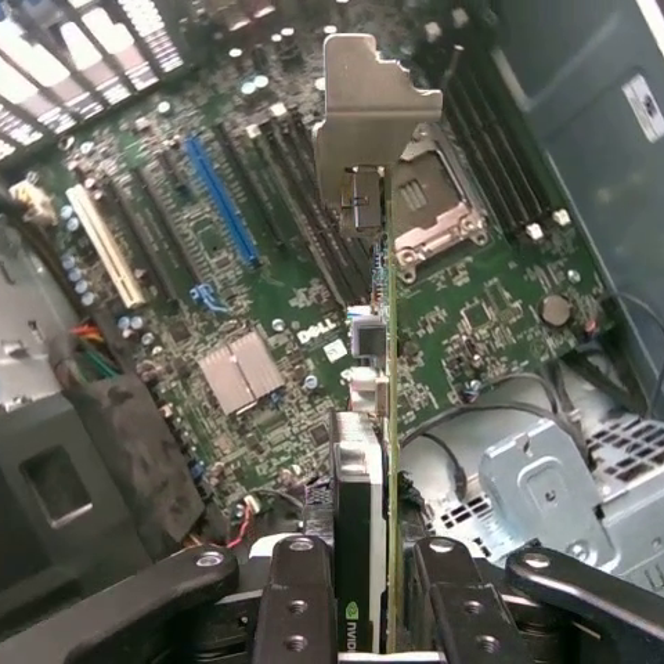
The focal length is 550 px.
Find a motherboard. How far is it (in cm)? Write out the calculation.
Pixel: (192, 231)
Edge pixels: (107, 334), (526, 133)
Span in pixels = √((526 − 107)² + (334 − 133)²) = 465 px
Actual span ≈ 30.9 cm
Depth = focal length × actual span / span in pixels = 550 × 30.9 / 465 = 36.5 cm
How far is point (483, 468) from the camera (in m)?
0.309
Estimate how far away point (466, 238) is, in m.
0.368
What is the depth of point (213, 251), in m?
0.365
